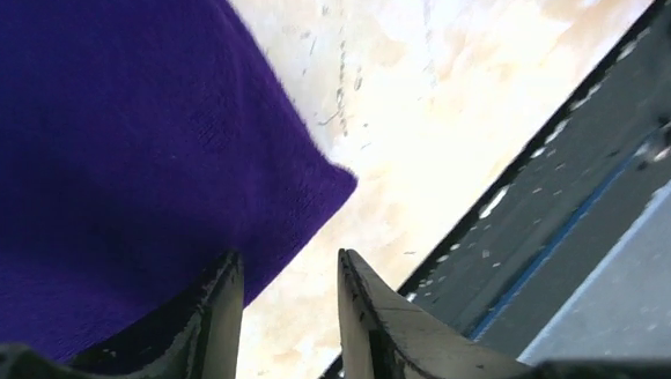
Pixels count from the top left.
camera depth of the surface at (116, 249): 14.6 cm
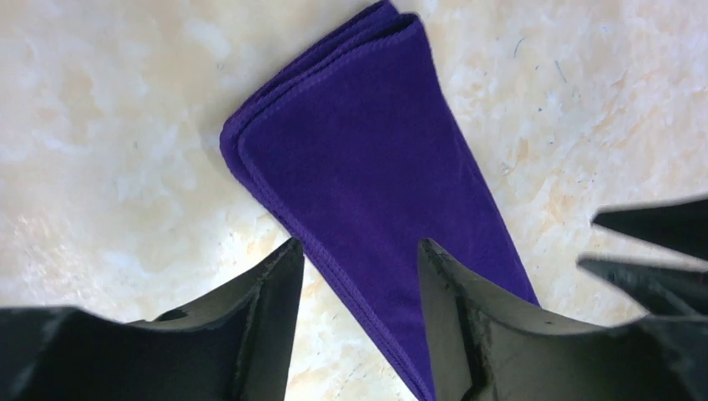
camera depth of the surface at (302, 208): 23.5 cm
